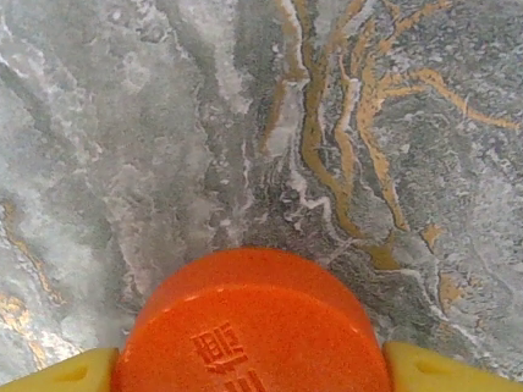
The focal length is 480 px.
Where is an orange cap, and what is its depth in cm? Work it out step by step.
Location: (249, 375)
Edges: (116, 366), (385, 366)
Apparent size = 385 - 116 = 269 px
Real size: about 4.6 cm
Depth = focal length * real size / apparent size = 480 * 4.6 / 269 = 8.2 cm
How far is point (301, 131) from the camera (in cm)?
9.0
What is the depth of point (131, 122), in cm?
9.1
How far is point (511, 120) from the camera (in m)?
0.088
